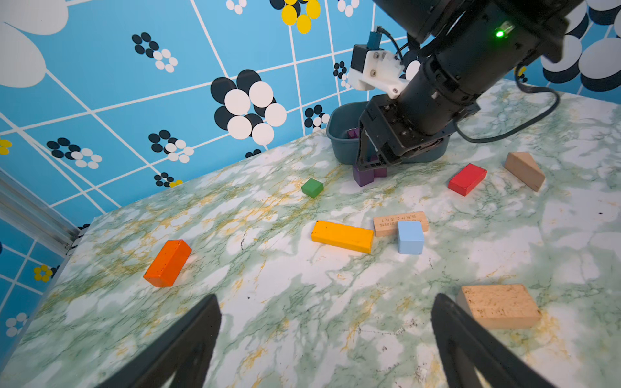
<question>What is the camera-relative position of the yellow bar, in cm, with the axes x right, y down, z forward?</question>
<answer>(3.1, 7.5, 32.1)</answer>
